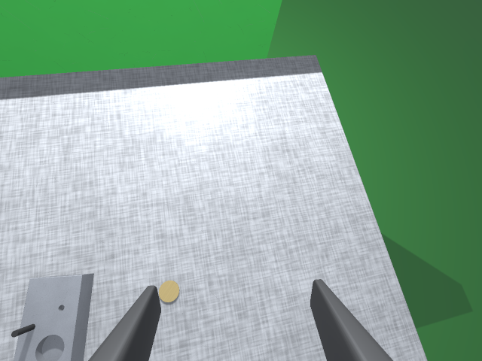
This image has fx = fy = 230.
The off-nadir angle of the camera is 19 degrees.
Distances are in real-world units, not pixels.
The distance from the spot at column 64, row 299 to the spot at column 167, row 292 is 0.093 m.
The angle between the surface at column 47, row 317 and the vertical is 90 degrees.
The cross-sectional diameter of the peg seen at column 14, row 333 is 0.005 m.
